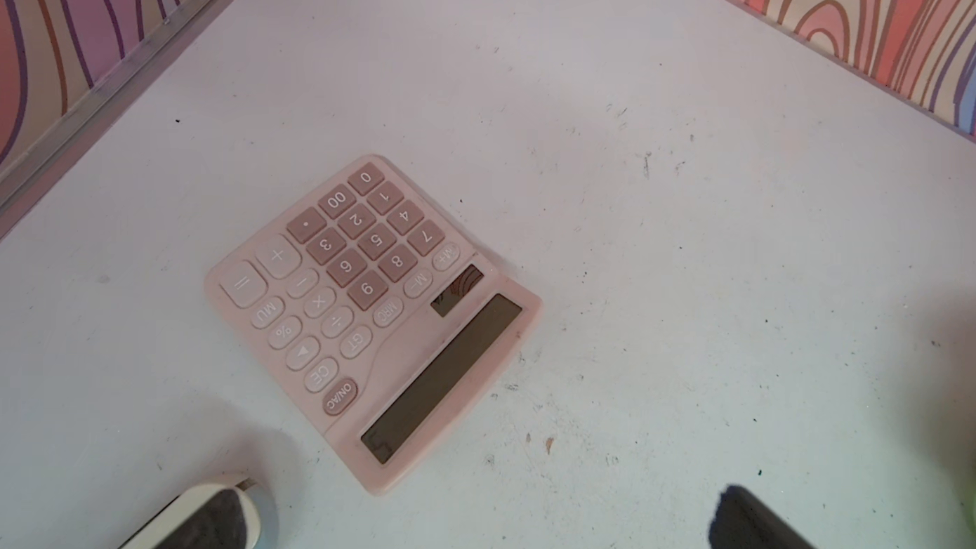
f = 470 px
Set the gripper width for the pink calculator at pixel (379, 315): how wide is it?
About 12.0 centimetres.
